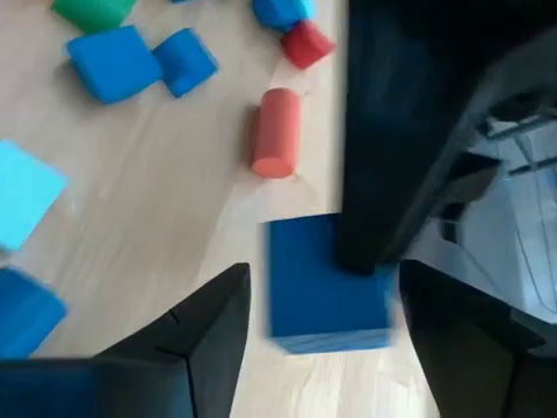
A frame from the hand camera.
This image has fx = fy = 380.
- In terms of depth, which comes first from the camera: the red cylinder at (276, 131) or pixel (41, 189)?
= pixel (41, 189)
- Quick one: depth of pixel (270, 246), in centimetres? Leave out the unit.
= 10.0
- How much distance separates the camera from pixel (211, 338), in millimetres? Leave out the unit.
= 70
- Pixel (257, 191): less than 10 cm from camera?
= Nope
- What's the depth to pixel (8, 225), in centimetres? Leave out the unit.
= 14.6
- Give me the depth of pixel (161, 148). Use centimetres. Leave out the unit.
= 22.2
